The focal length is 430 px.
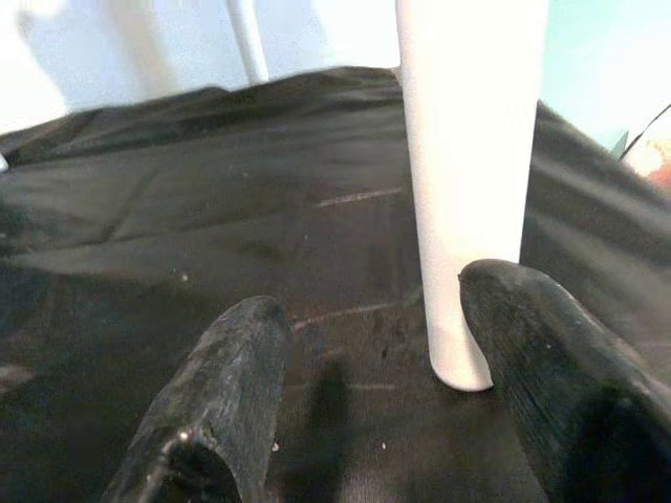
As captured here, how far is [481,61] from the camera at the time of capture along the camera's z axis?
9.1cm

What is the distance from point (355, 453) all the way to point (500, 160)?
10.1 centimetres

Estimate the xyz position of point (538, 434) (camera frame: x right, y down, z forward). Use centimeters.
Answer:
(3.2, 3.0, 6.8)

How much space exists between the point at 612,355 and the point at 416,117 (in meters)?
0.069

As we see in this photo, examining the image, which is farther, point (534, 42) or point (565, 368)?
point (534, 42)

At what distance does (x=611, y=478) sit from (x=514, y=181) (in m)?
0.070

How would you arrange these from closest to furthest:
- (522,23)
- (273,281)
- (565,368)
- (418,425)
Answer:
(565,368) < (522,23) < (418,425) < (273,281)

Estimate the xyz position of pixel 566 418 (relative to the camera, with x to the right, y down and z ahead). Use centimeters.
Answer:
(3.4, 2.5, 6.2)

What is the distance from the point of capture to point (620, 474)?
0.057 meters

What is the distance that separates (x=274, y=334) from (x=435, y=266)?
0.056 m

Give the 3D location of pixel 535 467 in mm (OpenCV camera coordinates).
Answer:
(34, 38, 72)

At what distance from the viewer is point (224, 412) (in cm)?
6.4

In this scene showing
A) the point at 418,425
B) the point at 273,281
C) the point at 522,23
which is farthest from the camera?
the point at 273,281

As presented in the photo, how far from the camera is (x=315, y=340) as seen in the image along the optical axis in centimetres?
17.9

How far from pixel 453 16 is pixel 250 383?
0.270 feet

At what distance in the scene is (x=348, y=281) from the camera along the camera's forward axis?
20.2 cm

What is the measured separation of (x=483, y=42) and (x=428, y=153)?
28 mm

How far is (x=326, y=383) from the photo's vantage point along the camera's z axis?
16.2cm

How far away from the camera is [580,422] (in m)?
0.060

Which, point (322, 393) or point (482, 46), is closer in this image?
point (482, 46)

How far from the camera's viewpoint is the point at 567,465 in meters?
0.063

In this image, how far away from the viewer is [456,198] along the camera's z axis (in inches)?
4.27

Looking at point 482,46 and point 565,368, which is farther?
point 482,46
